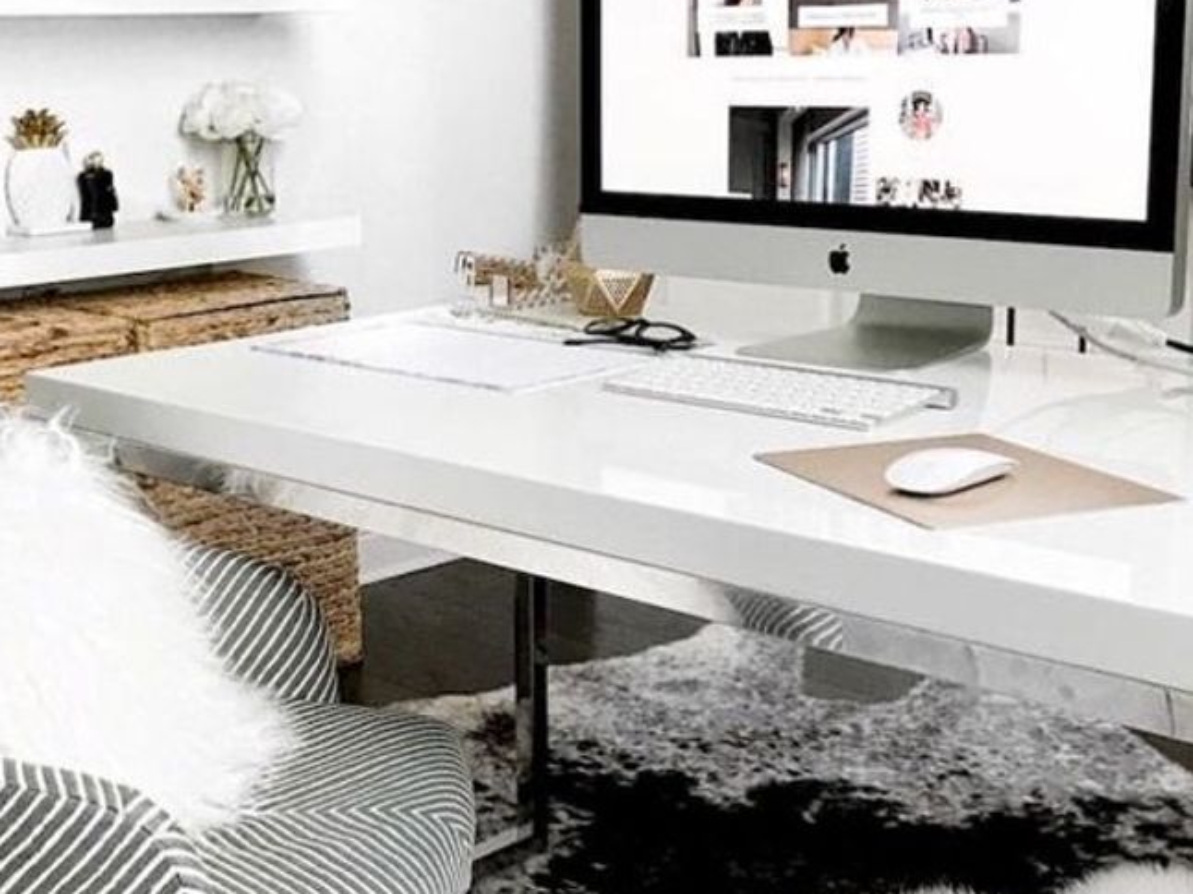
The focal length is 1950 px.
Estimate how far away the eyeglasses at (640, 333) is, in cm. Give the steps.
Opposite edges: (575, 332), (698, 343)
Real span ≈ 13.2 cm
Span in the image = √((698 − 575)² + (343 − 332)²) = 123 px
Distance from the camera = focal length × real span ÷ span in the image = 1950 × 13.2 ÷ 123 = 209.3 cm
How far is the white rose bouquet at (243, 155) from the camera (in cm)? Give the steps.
Opposite edges: (238, 81), (238, 217)
Real span ≈ 23.4 cm
Span in the image = 217 − 81 = 136 px
Distance from the camera = focal length × real span ÷ span in the image = 1950 × 23.4 ÷ 136 = 335.5 cm
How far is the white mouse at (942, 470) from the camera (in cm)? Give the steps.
Opposite edges: (884, 471), (1014, 471)
Real span ≈ 9.2 cm
Span in the image = 1014 − 884 = 130 px
Distance from the camera = focal length × real span ÷ span in the image = 1950 × 9.2 ÷ 130 = 138.0 cm
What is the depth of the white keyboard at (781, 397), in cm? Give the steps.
Opposite edges: (631, 366), (947, 413)
Real span ≈ 29.0 cm
Span in the image = √((947 − 631)² + (413 − 366)²) = 319 px
Distance from the camera = focal length × real span ÷ span in the image = 1950 × 29.0 ÷ 319 = 177.3 cm
